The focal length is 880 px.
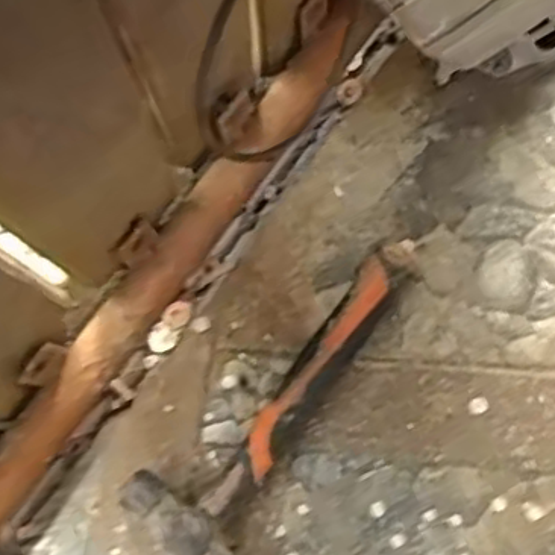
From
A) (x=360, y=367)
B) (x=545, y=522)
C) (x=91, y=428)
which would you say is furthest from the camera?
(x=91, y=428)

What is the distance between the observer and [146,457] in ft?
2.20

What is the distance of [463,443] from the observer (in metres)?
0.62

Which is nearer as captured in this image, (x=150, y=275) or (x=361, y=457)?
(x=361, y=457)

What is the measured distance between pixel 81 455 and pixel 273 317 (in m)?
0.25

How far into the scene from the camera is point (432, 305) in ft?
2.16

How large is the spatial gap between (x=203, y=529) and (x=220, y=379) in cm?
11.6

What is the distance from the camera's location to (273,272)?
70.7 cm

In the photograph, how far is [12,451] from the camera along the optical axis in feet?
2.24

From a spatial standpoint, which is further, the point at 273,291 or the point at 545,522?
the point at 273,291

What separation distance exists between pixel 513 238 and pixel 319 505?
242mm

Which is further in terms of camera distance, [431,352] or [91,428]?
[91,428]

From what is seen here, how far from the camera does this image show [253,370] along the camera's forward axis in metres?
0.68

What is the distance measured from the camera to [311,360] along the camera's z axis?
2.107 feet

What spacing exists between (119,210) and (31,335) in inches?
4.39

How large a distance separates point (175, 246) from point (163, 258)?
0.01 metres

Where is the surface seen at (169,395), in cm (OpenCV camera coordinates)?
(-8.3, 9.0, 68.8)

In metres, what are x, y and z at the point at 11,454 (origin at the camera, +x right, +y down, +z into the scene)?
(-0.200, 0.132, 0.681)

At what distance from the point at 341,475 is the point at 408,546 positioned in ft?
0.22

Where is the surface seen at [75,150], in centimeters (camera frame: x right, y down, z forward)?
(-11.3, -7.1, 49.2)

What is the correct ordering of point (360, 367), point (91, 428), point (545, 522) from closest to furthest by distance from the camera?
point (545, 522), point (360, 367), point (91, 428)

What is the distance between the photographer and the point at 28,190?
47.6cm

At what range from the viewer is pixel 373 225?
69.3 centimetres
